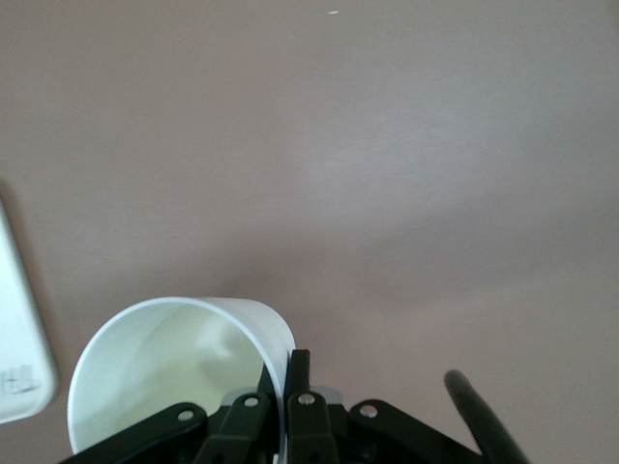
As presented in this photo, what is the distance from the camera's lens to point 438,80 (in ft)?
1.002

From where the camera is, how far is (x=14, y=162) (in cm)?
32.5

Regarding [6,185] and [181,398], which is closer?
[181,398]

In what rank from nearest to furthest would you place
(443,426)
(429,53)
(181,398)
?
(181,398), (429,53), (443,426)

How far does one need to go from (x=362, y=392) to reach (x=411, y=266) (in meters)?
0.119

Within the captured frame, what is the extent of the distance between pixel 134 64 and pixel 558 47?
35.0 centimetres

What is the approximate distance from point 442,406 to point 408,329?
7.5 centimetres

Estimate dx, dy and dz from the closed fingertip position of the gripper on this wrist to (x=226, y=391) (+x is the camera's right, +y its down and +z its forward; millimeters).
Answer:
(-34, 24, 32)

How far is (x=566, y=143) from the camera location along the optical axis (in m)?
0.304

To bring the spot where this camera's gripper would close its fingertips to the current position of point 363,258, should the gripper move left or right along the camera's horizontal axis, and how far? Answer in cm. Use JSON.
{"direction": "right", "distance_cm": 5.5}

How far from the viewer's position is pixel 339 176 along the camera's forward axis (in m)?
0.315

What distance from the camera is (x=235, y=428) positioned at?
101 mm

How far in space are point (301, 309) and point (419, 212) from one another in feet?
0.427

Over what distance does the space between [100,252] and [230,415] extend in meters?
0.274

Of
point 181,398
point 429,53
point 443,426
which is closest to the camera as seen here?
point 181,398

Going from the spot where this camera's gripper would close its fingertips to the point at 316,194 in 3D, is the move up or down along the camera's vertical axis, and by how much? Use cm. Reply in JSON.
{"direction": "up", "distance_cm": 9.3}

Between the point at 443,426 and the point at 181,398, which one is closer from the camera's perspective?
the point at 181,398

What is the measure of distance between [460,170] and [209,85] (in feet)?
0.728

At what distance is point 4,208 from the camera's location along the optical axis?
32.8cm

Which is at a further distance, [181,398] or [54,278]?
[54,278]

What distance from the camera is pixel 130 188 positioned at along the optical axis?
0.323m

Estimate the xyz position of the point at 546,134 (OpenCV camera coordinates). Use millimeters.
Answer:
(193, -81, 305)

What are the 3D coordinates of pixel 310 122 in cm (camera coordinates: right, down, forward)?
(-0.1, -9.3, 31.2)

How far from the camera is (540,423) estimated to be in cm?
32.0

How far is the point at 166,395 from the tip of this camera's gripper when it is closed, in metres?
0.058

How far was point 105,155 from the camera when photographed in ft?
1.055

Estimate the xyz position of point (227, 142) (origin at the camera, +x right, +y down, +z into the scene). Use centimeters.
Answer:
(-7.1, -7.7, 31.6)
